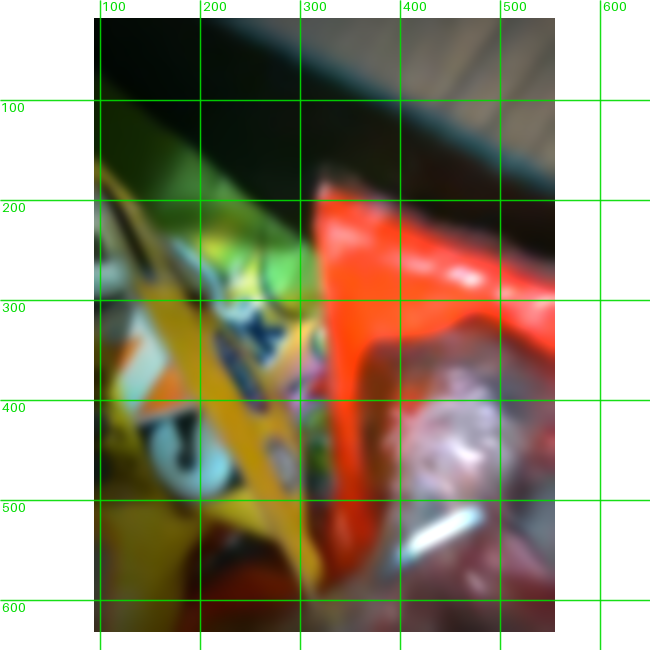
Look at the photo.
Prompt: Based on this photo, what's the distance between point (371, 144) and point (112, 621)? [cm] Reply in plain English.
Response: Looks like 9 centimetres.

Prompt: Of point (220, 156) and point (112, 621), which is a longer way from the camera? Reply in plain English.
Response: Point (220, 156) is the more distant one.

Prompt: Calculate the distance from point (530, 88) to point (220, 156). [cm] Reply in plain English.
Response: My estimate is 10 centimetres.

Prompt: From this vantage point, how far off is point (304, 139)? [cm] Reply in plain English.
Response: Roughly 12 centimetres from the viewpoint.

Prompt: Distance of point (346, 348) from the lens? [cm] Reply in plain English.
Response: Maybe 11 centimetres.

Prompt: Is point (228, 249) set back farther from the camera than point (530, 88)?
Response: no

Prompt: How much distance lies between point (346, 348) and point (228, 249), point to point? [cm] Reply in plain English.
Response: ~5 centimetres

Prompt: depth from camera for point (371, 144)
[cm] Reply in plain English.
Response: The camera is 11 centimetres from point (371, 144).

